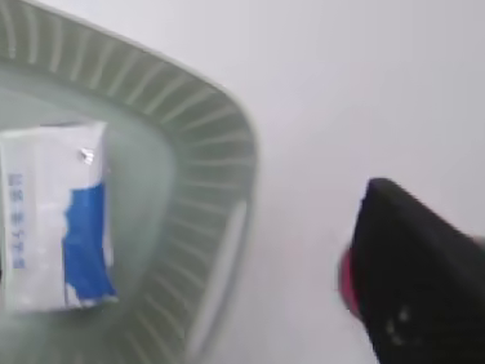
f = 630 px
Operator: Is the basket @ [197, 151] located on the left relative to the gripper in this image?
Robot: No
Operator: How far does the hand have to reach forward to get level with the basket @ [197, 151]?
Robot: Roughly 185 millimeters
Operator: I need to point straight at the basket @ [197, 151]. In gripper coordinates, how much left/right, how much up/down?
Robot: Right: 12 millimeters and down: 85 millimeters
